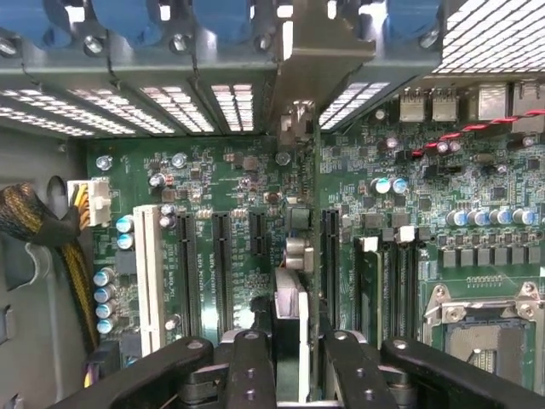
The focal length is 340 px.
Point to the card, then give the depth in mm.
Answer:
[289, 319], 114 mm

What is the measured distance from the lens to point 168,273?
7.52 inches

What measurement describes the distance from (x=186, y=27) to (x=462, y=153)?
0.18 m

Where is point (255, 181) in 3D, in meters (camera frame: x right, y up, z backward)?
(-0.009, 0.016, -0.191)

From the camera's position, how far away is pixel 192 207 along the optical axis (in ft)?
0.62

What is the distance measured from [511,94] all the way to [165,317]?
0.716 ft

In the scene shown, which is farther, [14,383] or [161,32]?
[14,383]

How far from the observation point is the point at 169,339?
0.19 meters

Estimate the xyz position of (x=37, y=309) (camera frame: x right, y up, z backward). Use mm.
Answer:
(-108, -47, -154)

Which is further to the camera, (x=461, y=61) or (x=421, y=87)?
(x=421, y=87)

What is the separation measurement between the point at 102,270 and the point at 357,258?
144 mm

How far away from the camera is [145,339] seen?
0.596 feet

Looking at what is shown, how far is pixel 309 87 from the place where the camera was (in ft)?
0.33

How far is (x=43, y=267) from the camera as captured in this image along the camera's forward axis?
0.15 m

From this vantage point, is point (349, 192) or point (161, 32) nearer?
point (161, 32)

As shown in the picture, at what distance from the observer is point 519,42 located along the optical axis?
0.12 m

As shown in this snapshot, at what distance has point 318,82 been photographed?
0.317 ft

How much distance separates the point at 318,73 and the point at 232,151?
4.17 inches
